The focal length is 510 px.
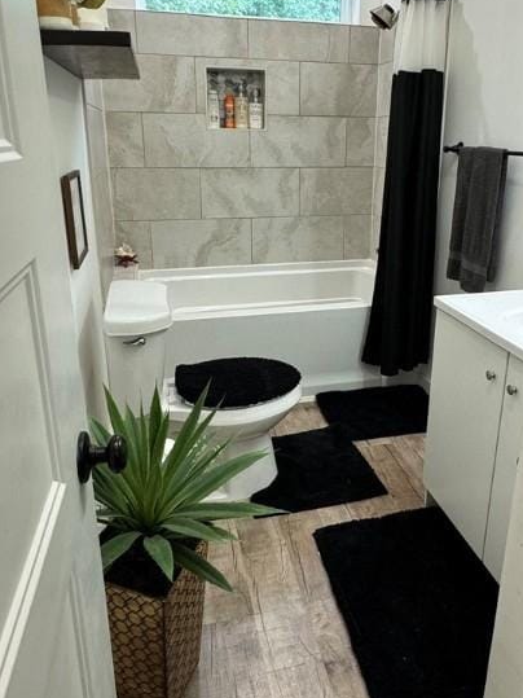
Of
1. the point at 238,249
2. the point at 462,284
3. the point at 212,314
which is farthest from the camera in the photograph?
the point at 238,249

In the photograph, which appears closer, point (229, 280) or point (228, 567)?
point (228, 567)

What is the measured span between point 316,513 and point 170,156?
2.18m

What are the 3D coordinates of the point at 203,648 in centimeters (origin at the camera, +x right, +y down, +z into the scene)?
(-15, 83, 155)

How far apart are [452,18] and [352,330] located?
1.63 metres

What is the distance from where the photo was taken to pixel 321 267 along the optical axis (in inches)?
134

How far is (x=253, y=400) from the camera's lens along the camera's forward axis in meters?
1.86

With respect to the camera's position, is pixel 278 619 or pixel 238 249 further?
pixel 238 249

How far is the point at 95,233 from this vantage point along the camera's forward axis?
84.8 inches

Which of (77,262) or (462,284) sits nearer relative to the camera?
(77,262)

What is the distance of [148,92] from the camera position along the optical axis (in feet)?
9.39

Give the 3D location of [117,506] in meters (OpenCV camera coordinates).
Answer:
(-0.33, 0.35, 1.24)

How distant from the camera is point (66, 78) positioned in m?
1.57

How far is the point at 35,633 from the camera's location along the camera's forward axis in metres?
0.56

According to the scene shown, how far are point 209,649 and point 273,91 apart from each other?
2801mm

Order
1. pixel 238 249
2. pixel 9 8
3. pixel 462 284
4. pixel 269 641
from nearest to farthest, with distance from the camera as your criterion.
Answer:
1. pixel 9 8
2. pixel 269 641
3. pixel 462 284
4. pixel 238 249

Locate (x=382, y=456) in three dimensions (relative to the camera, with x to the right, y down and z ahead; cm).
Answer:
(55, 48, 233)

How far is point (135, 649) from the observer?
49.8 inches

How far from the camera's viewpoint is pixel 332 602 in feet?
5.42

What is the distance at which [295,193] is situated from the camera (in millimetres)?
3192

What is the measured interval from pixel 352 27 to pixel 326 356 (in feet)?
6.64

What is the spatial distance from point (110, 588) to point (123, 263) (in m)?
2.05

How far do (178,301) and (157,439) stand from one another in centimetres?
205
